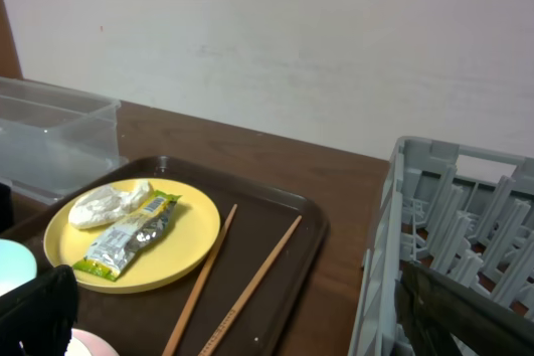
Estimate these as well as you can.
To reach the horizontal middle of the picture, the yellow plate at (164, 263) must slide right.
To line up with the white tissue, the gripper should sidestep left.
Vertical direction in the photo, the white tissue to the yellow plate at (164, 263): down.
